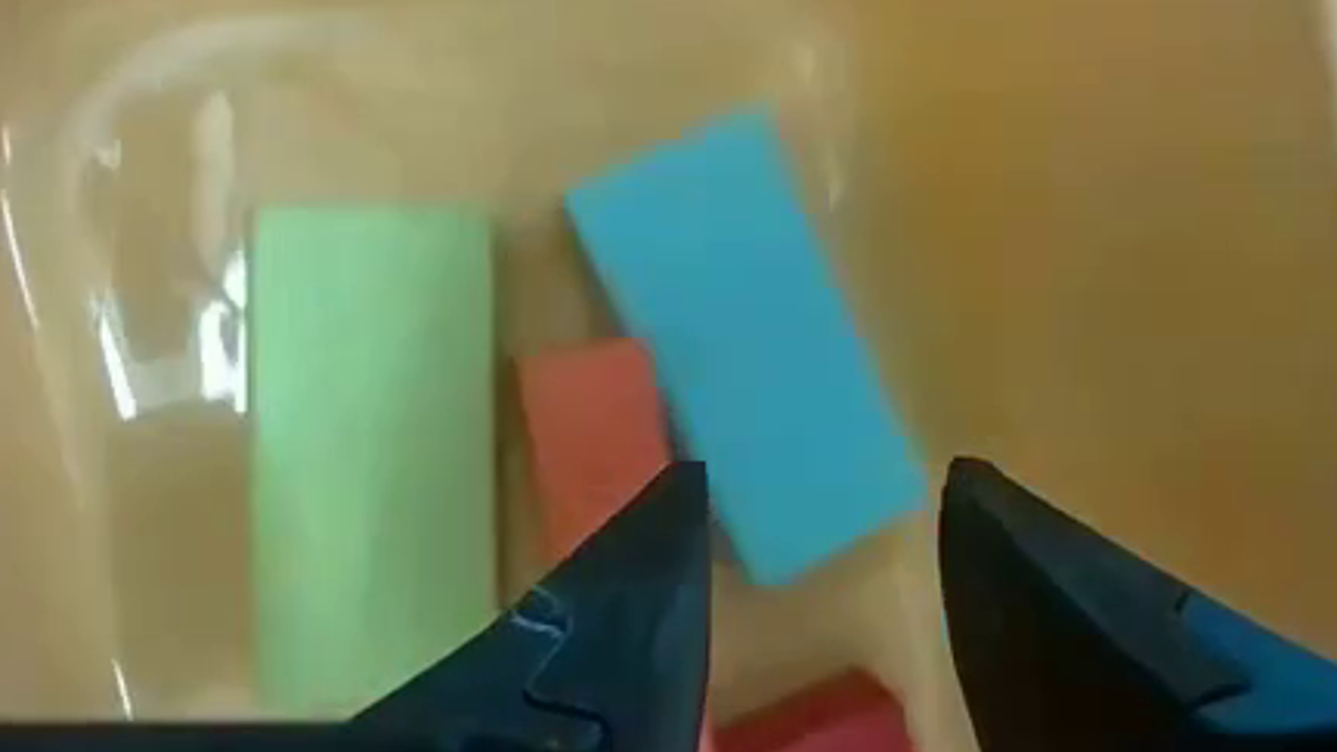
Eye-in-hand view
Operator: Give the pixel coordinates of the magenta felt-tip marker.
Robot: no magenta felt-tip marker visible
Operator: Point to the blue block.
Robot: (753, 382)
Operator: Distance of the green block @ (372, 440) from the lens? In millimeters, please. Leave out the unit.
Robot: 117
